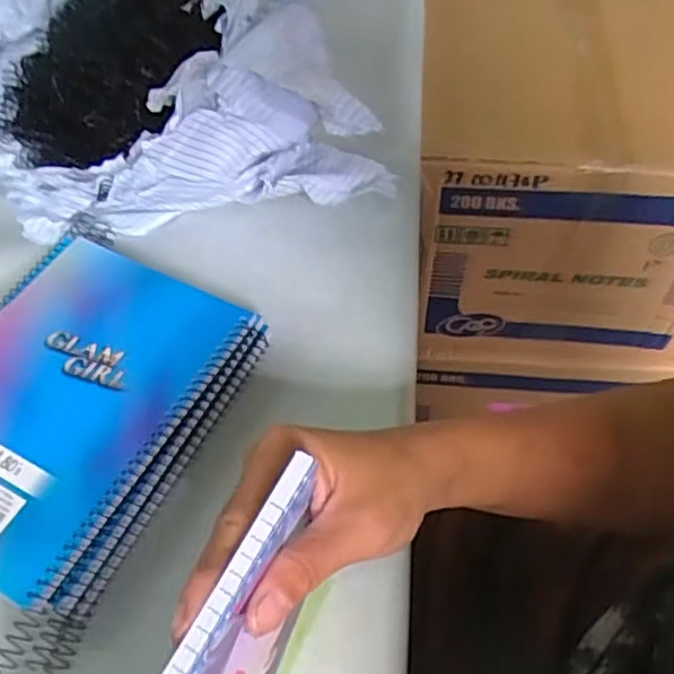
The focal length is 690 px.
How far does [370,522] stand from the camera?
270 mm

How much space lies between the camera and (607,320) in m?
0.772

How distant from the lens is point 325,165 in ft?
1.732

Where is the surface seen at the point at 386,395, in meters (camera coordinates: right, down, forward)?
(0.031, 0.036, 0.432)

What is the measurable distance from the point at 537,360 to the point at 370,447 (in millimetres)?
606

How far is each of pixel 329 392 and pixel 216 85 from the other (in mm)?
218

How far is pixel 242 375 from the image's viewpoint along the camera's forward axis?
433mm

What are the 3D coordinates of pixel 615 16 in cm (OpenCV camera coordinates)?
(36.4, -41.9, 87.7)

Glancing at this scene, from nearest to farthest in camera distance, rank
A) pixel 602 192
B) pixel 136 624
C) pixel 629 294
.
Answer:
pixel 136 624
pixel 602 192
pixel 629 294

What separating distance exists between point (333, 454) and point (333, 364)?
17.2cm

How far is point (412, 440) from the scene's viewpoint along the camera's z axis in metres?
0.302

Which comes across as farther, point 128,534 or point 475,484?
point 128,534

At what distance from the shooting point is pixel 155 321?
0.427 m

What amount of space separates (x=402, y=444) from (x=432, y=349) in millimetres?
568

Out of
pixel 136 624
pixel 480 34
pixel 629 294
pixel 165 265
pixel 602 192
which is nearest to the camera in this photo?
pixel 136 624

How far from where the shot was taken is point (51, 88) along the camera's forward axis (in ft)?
1.704

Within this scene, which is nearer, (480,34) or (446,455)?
(446,455)

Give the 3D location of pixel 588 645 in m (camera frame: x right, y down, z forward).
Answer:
(0.152, 0.186, 0.427)

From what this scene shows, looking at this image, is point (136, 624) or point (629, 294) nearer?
point (136, 624)

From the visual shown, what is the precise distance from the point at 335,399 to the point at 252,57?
0.745ft

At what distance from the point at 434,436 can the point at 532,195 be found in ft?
1.299

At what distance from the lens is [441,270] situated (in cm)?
73.1

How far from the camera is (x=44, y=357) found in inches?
16.36
